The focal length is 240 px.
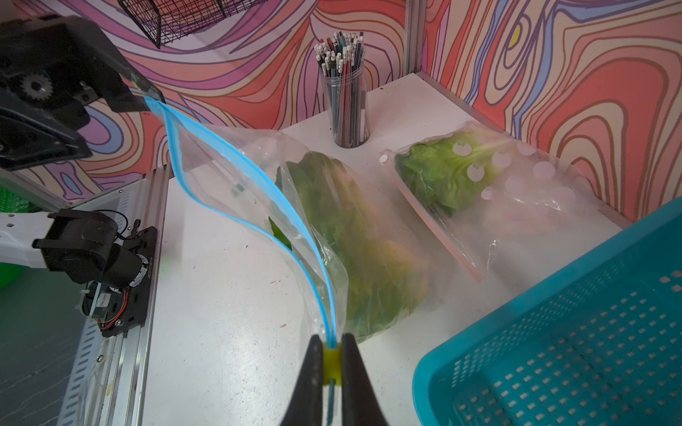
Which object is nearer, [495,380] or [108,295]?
[495,380]

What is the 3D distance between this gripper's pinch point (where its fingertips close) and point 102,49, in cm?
27.6

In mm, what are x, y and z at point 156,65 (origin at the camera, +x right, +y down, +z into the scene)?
(-358, -284, 494)

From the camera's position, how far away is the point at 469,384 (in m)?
0.267

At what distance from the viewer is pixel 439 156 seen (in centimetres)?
34.9

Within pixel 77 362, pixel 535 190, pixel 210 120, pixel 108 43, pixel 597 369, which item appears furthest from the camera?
pixel 210 120

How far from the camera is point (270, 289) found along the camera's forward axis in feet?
1.279

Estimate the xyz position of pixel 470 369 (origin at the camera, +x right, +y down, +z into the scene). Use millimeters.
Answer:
(149, 154, 250)

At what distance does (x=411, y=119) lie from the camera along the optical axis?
21.54 inches

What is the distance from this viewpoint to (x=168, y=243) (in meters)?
0.488

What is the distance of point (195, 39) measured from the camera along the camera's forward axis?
0.490m

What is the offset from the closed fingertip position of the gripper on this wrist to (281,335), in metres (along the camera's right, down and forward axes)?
(-0.070, 0.116, 0.252)

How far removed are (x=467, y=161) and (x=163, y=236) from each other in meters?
0.582

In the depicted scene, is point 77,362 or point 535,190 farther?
point 77,362

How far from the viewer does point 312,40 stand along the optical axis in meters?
0.566

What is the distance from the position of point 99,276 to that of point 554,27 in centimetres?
79.3

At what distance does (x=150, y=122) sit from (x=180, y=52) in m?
0.170

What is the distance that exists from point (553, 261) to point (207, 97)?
71.7 centimetres

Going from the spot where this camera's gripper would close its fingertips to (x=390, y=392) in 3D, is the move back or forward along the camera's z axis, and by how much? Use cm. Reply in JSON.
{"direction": "forward", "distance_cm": 19.0}

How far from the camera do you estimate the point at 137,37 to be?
45.5 cm

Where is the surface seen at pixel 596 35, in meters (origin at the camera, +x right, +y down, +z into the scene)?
(0.358, -0.221, 0.320)

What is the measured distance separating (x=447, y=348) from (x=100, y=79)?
388 mm

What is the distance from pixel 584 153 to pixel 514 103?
14.1 cm

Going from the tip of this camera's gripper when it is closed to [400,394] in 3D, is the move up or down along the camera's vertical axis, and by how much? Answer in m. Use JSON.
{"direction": "down", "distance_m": 0.150}

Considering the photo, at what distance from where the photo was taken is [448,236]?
0.998ft

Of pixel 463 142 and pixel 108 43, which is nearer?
pixel 108 43

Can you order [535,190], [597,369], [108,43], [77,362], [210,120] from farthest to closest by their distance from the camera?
[210,120], [77,362], [535,190], [597,369], [108,43]
